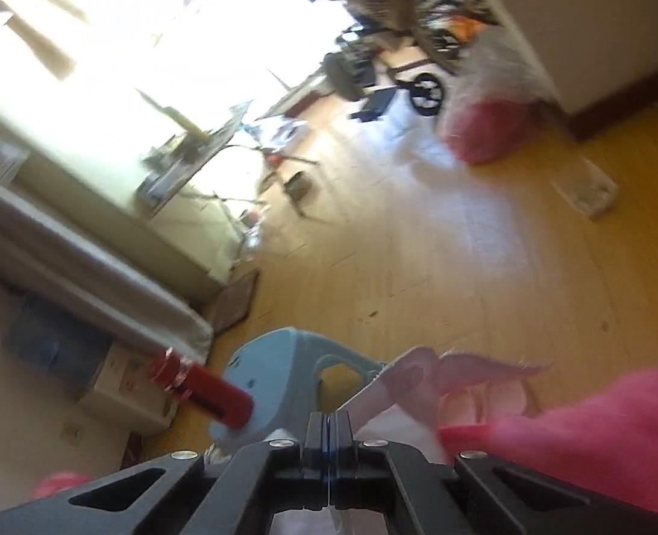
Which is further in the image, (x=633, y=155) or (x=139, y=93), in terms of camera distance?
(x=139, y=93)

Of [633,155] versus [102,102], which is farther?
[102,102]

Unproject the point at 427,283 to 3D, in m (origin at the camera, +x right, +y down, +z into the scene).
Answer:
(0.237, 0.036, 1.073)

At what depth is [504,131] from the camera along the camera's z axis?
109.3 centimetres

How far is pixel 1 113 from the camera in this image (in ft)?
4.553

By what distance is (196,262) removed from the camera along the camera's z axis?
1.888m

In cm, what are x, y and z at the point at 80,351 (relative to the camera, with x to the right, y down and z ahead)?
(-92.7, 29.4, 147.8)

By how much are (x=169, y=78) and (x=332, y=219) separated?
4.626 feet

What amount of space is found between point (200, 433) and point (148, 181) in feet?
3.351

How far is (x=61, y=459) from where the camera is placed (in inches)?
55.85

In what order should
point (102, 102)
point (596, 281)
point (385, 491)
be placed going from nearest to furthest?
point (385, 491)
point (596, 281)
point (102, 102)

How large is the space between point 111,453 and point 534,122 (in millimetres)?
1918

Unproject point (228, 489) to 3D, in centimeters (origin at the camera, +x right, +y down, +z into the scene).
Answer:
(-1.8, 3.9, 7.2)

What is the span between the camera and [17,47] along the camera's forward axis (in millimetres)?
1535

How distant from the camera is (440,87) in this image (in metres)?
1.490

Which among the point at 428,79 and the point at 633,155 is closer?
the point at 633,155

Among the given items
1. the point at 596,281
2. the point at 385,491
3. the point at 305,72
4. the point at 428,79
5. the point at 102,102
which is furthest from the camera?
the point at 305,72

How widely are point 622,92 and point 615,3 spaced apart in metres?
0.228

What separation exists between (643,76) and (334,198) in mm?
1186

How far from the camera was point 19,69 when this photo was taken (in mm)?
1514

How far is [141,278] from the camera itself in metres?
1.570

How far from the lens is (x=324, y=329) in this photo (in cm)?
126.5

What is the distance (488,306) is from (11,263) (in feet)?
4.959
